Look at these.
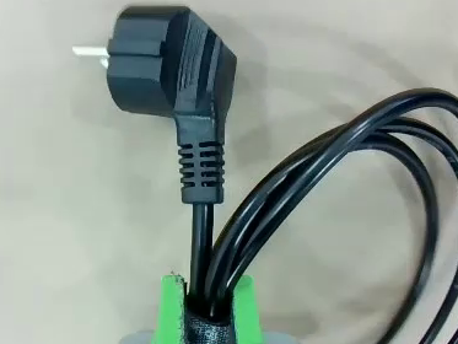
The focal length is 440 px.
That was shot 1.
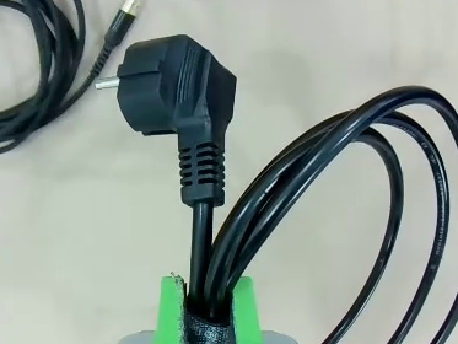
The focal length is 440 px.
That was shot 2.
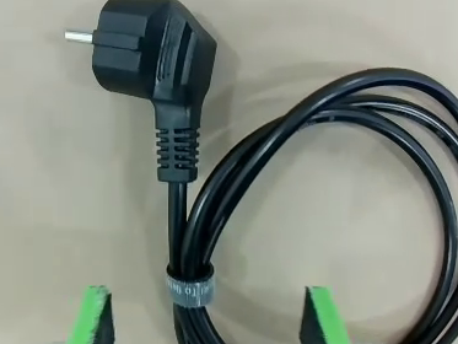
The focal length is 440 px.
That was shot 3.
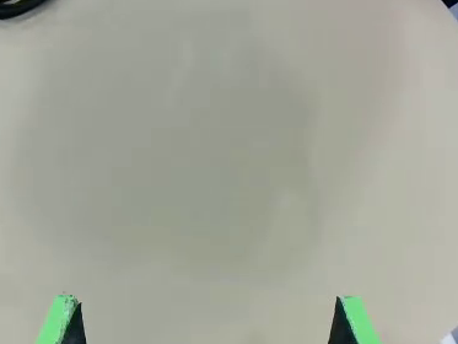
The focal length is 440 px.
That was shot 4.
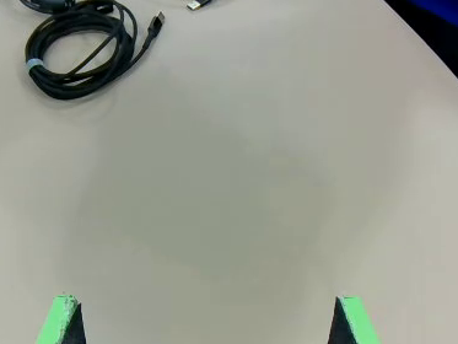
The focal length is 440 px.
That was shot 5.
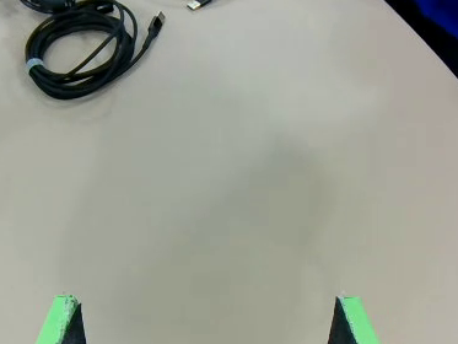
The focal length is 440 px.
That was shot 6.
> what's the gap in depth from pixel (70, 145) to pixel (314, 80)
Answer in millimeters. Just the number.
63
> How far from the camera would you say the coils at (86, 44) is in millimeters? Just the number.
473
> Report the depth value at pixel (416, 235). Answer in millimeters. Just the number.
390
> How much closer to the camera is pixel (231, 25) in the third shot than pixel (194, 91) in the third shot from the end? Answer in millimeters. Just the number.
193
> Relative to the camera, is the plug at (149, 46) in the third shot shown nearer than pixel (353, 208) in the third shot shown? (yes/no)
yes
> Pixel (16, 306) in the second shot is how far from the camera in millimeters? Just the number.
336
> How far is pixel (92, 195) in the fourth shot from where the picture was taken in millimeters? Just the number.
324
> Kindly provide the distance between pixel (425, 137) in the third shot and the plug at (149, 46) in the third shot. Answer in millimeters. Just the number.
119
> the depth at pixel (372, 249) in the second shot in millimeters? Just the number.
351
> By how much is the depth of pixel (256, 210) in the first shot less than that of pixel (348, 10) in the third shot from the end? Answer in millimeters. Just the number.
280
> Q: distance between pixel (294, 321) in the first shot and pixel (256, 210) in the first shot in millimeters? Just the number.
102
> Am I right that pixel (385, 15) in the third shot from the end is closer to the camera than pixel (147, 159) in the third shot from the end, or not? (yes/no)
no
